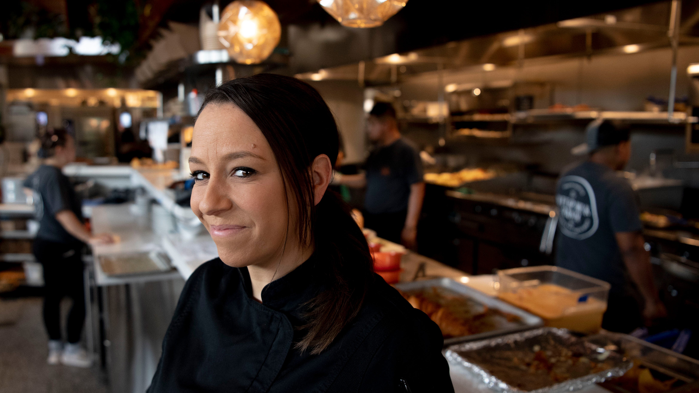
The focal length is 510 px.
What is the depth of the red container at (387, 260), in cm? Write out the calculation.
Edges: (371, 254), (402, 253)
Real size ≈ 13.2 cm
Size in the image = sqrt((402 - 371)^2 + (254 - 253)^2) = 31 px
Distance = focal length * real size / size in the image = 510 * 13.2 / 31 = 217.2 cm
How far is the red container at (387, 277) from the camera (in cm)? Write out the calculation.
Edges: (376, 273), (400, 271)
Real size ≈ 10.2 cm
Size in the image = sqrt((400 - 376)^2 + (273 - 271)^2) = 24 px
Distance = focal length * real size / size in the image = 510 * 10.2 / 24 = 216.8 cm
